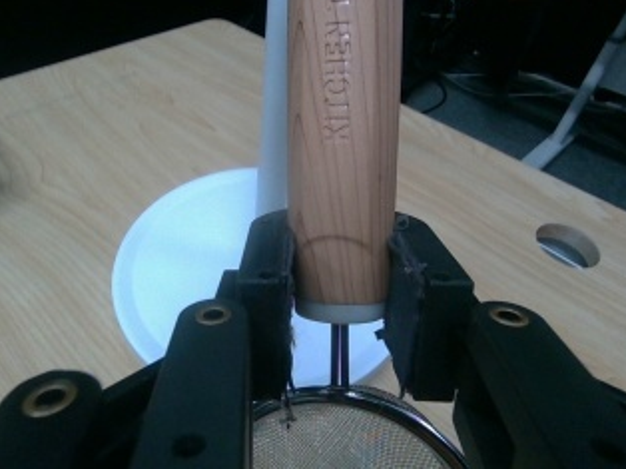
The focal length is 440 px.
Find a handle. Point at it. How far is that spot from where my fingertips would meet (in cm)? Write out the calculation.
Where the fingertips would meet: pixel (326, 254), depth ≈ 11.2 cm
Handle: pixel (343, 26), depth ≈ 8.7 cm
Forward = object depth − fingertip depth = 8.7 − 11.2 = -2.5 cm
Right of the fingertips ≈ 0.2 cm
Down from the fingertips ≈ -4.7 cm
Total distance = √(forward² + right² + down²) = √((-2.5)² + 0.2² + (-4.7)²) = 5.3 cm
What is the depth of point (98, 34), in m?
1.148
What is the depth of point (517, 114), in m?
1.681
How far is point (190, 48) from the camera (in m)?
0.568
